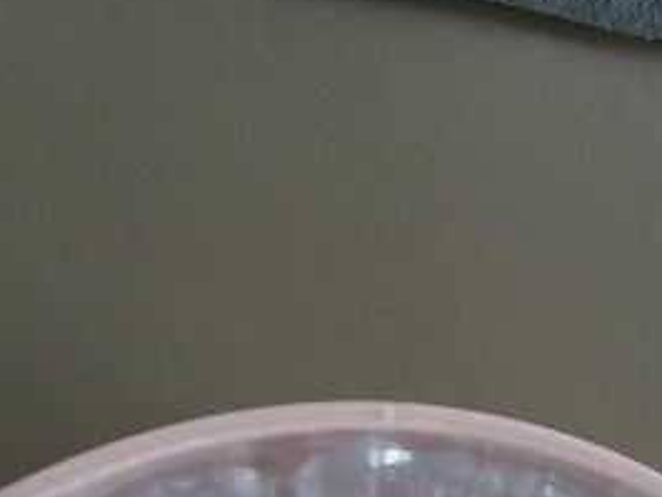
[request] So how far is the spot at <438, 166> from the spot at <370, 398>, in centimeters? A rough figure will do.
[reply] About 6cm
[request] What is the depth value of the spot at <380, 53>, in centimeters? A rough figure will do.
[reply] About 27cm
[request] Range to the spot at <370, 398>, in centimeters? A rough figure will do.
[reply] About 26cm
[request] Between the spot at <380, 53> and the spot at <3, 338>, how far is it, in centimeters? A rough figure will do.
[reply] About 10cm
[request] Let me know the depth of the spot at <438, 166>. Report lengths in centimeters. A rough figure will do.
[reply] About 27cm
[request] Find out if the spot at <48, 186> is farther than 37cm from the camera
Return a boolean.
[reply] False
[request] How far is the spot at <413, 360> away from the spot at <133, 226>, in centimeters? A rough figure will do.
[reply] About 7cm
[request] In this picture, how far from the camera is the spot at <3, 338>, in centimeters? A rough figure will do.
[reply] About 26cm
